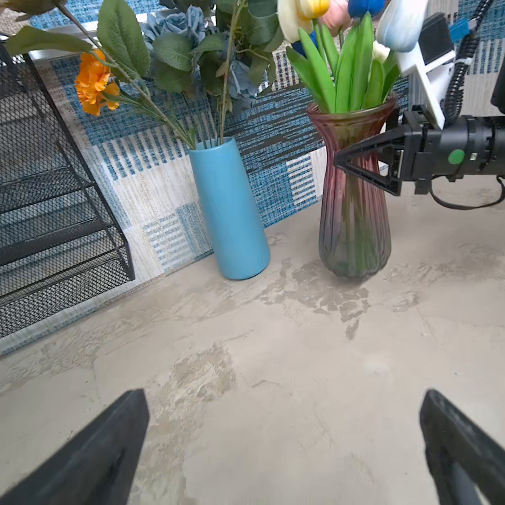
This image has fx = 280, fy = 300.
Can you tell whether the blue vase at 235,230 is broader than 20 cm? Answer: no
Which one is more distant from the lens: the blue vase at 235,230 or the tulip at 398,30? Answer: the blue vase
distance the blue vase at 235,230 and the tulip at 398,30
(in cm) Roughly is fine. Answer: 32 cm
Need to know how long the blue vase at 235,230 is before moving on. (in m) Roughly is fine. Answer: 0.21 m
